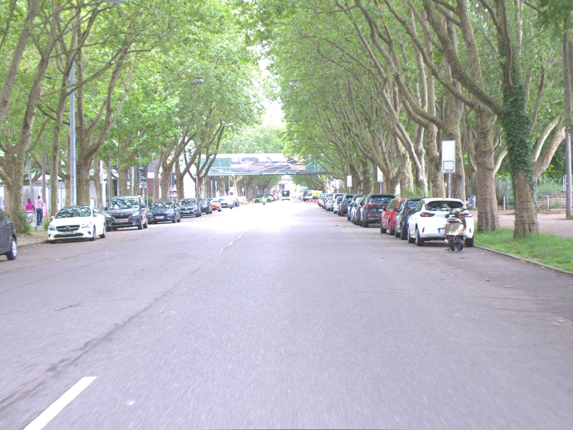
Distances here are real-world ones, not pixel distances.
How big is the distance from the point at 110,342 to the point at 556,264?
16.2 m

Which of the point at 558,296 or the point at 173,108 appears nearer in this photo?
the point at 558,296

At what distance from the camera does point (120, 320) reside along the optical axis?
14933mm

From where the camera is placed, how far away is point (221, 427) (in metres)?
8.02

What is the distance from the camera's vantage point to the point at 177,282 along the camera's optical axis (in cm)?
2111

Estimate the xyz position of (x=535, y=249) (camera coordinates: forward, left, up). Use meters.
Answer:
(32.99, -6.70, -0.92)

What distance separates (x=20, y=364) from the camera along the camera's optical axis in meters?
11.1

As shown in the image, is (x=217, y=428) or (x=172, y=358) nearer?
(x=217, y=428)

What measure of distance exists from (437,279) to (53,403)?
47.7ft

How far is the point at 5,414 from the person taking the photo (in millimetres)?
8511

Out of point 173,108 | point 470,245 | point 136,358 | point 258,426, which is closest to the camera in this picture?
point 258,426

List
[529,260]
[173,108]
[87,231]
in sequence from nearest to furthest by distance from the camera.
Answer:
[529,260] → [87,231] → [173,108]

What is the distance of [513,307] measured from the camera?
17035 millimetres

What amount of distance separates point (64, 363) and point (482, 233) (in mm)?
26738

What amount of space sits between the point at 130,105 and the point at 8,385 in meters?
70.6

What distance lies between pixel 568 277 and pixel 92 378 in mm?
15442

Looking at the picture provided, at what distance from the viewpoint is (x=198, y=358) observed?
447 inches

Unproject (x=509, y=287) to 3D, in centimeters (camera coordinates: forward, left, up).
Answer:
(2090, -381, -123)

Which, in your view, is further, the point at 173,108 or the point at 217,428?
the point at 173,108

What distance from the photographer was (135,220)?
6099 centimetres

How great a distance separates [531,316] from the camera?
15829 mm

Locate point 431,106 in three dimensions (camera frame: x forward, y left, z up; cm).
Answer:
(6043, -712, 533)

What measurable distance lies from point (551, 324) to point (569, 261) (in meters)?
12.9
